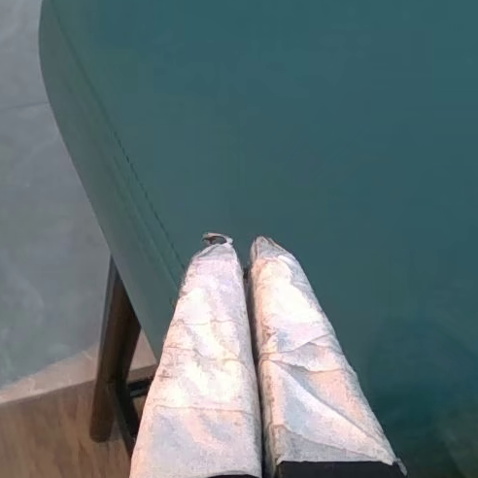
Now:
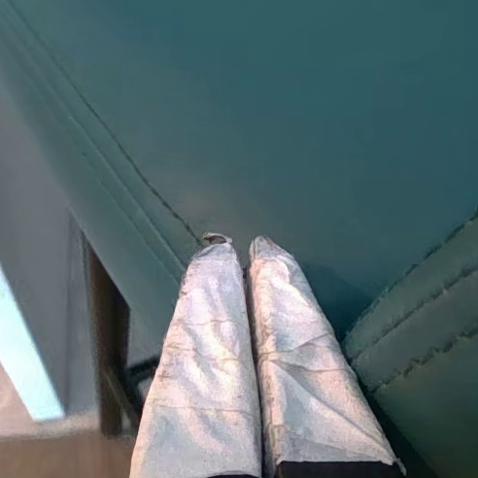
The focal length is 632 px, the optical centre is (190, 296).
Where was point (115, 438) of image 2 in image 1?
[33, 405]
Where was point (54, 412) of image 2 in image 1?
out of view
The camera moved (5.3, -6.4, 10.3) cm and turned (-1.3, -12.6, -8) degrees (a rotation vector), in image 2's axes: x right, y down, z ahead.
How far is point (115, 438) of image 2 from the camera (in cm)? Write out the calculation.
Match in image 1: (33, 405)
Lens distortion: small
Without the rotation = (33, 405) rotated by (1.3, 12.6, 8) degrees = (163, 375)
Shift in y = 375 - 438 = -63 px
Pixels from centre = 375 - 296 = 79 px
Depth = (focal length * move down - pixels from centre * move ahead) / shift = (632 * (-6.4) - 79 * 10.3) / (-63) = (-4044.8 - 813.7) / (-63) = -4858.5 / (-63) = 77.1 cm
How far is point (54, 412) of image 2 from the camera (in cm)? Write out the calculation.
Match in image 1: out of view, so can't triangulate
Depth by eye ~ 75.5 cm
